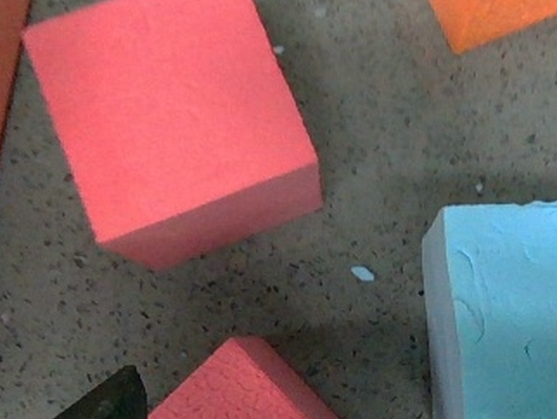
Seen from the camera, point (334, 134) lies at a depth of 9.2 inches.
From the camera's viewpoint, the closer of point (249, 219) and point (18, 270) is point (249, 219).
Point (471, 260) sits 6.5 inches from the camera.
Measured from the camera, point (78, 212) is 9.3 inches away.
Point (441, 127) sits 9.1 inches from the camera.
